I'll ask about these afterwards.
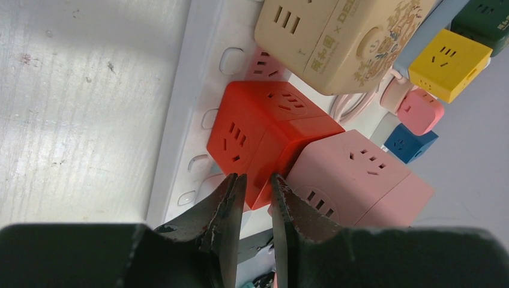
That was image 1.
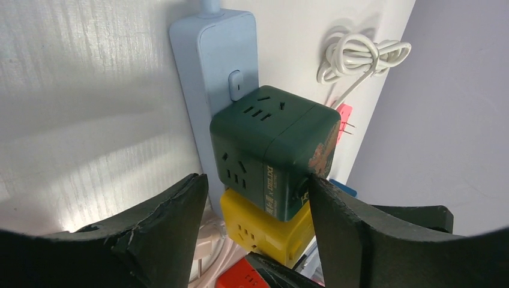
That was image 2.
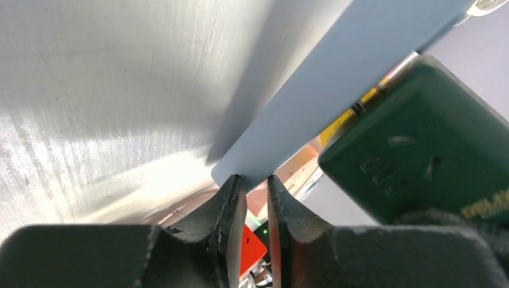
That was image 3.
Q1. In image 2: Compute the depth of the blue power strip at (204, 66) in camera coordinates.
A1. 12.8 cm

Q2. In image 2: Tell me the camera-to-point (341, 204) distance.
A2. 9.5 cm

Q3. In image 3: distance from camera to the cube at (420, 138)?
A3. 8.8 cm

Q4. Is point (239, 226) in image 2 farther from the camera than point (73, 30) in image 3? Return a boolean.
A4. True

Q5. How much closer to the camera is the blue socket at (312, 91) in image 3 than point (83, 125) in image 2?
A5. 2.3 cm

